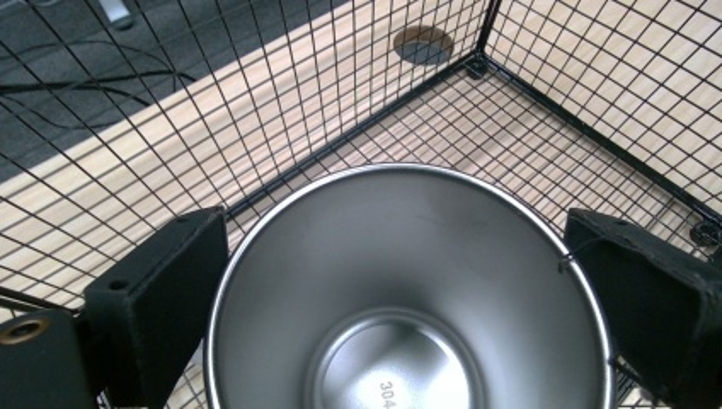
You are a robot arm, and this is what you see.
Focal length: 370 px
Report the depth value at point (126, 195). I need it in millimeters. around 237 mm
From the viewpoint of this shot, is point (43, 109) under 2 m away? yes
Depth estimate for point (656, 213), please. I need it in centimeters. around 22.7 cm
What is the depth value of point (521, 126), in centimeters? around 26.0 cm
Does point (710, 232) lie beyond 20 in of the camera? no
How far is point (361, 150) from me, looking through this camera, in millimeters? around 250 mm
